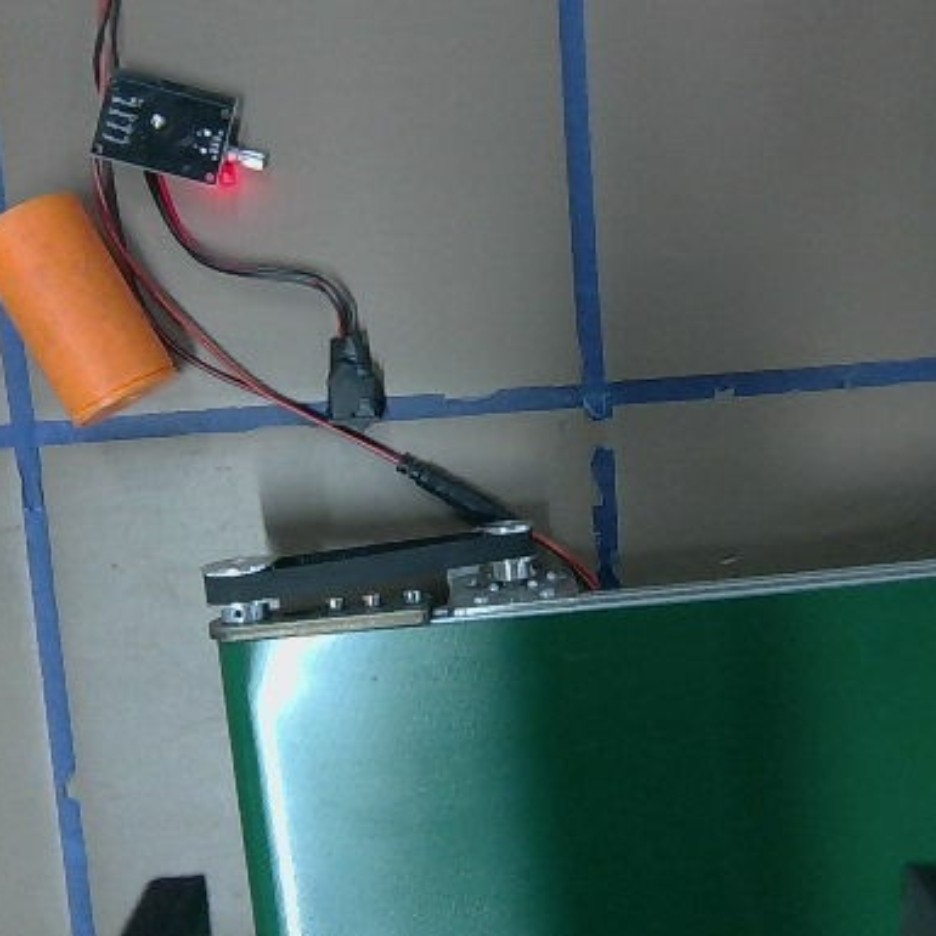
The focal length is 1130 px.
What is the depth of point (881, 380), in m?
0.464
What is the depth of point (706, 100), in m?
0.452
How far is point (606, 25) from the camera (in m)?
0.449
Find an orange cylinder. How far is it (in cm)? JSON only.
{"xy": [54, 278], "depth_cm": 42.4}
